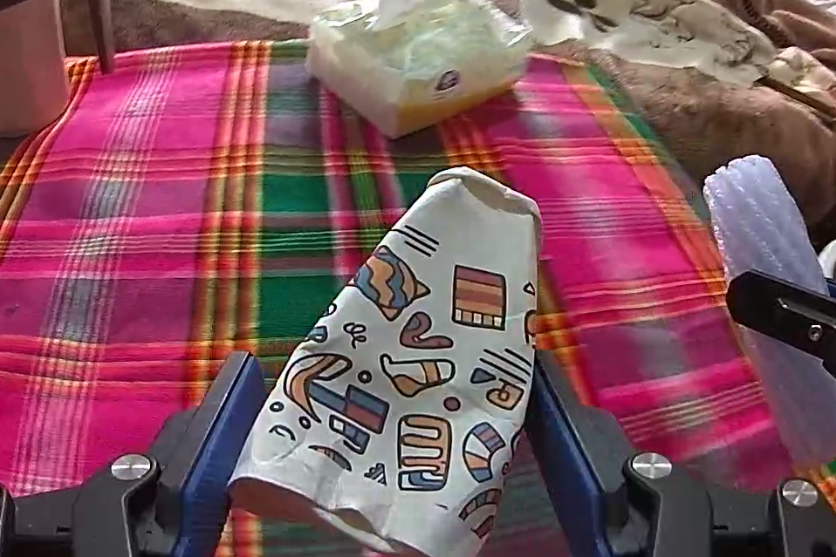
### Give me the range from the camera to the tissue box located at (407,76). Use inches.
Around 12.1 inches

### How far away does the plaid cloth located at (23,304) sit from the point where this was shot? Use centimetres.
Around 20.9 centimetres

